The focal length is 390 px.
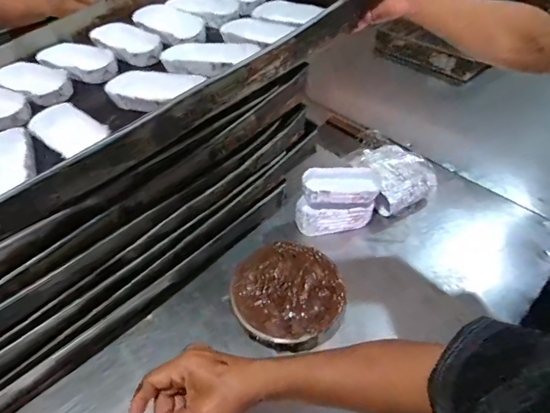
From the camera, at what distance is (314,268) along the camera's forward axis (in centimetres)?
64.6

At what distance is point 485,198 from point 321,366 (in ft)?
2.077

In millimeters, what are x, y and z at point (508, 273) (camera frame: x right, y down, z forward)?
(427, 123, 717)

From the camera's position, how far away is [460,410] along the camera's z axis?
351 millimetres

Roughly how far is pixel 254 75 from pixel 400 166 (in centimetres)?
39.0

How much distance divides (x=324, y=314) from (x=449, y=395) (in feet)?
0.848

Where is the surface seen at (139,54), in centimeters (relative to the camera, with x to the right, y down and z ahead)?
(-20.7, -23.2, 60.5)

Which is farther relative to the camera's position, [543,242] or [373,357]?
[543,242]

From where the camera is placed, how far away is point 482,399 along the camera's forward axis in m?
0.342

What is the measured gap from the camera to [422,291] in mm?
691

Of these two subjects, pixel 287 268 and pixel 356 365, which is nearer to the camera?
pixel 356 365

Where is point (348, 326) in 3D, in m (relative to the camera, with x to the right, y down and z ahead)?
(0.127, 0.209, 0.674)

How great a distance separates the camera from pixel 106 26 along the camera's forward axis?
66.0cm

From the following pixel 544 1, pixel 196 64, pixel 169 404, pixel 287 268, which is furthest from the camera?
pixel 544 1

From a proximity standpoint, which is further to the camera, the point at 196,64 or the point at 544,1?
the point at 544,1

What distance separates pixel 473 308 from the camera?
662 mm

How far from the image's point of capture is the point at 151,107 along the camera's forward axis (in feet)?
1.677

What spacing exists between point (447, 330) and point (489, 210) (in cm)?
30.8

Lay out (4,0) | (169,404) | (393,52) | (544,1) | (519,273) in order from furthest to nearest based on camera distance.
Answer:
(544,1), (393,52), (4,0), (519,273), (169,404)

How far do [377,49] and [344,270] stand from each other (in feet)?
2.573

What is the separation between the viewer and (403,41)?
1.124m

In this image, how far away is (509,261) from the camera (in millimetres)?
734

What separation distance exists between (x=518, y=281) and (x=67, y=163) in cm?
74.8
